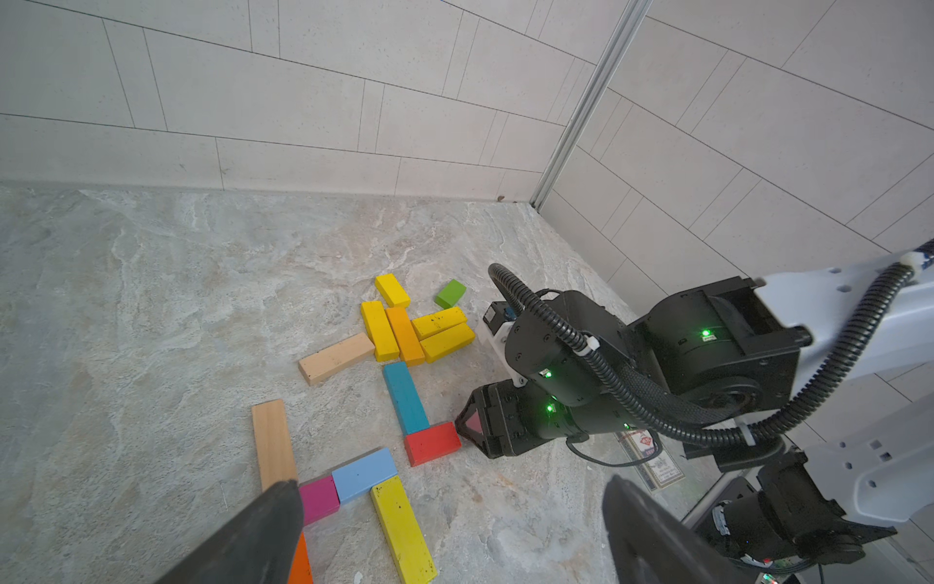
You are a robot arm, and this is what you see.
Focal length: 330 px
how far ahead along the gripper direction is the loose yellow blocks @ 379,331 Roughly 32.1 centimetres.
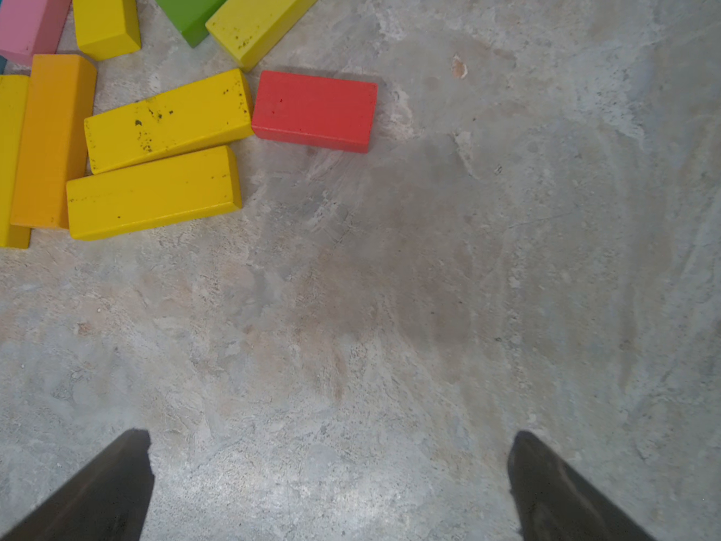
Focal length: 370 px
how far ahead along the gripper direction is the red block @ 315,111 Roughly 12.9 centimetres.
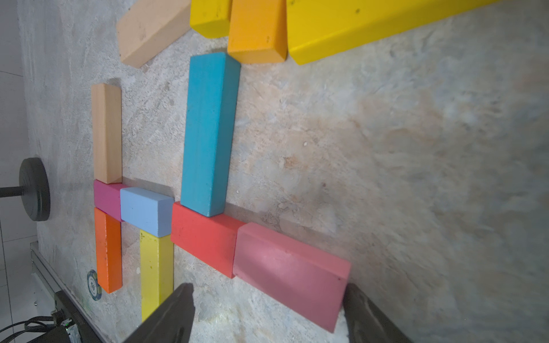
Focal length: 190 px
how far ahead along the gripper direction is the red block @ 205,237 Roughly 3.4 centimetres.
